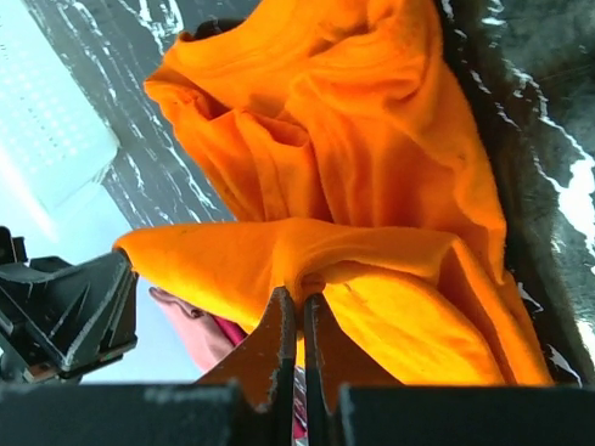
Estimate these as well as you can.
How much more depth does point (433, 235) have than point (379, 1)? Give it in centimeters. Just the number.
Answer: 2.5
Do you think point (369, 175) or point (281, 351) is closer to the camera?
Answer: point (281, 351)
Give me the depth of point (156, 264). Give it in centimeters. Just the number.
Answer: 26.5
